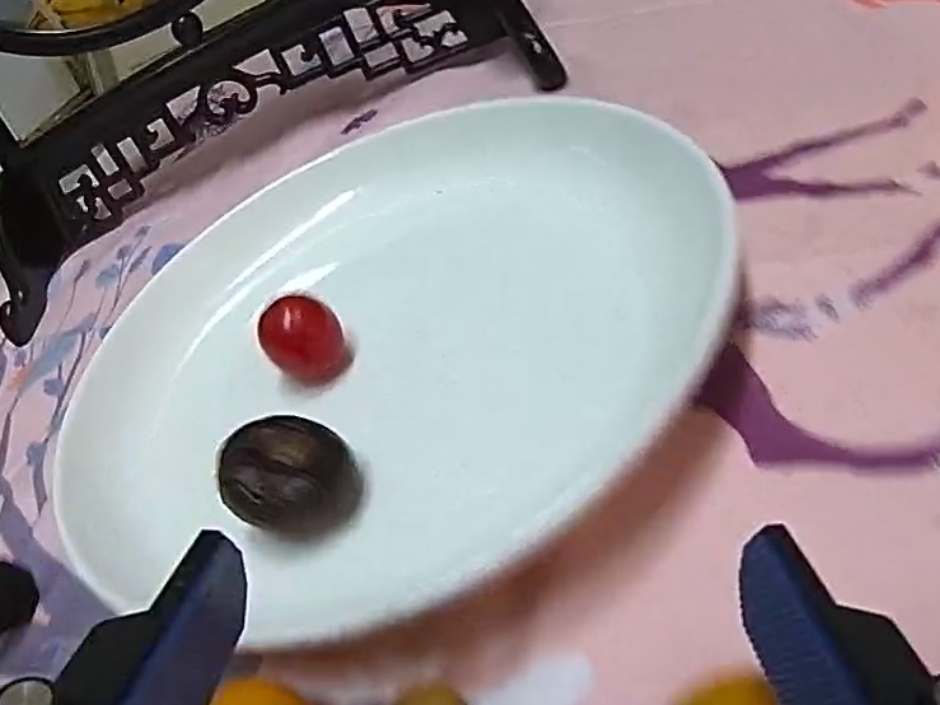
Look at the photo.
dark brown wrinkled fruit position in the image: (286,475)
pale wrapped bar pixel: not in this picture
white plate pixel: (613,295)
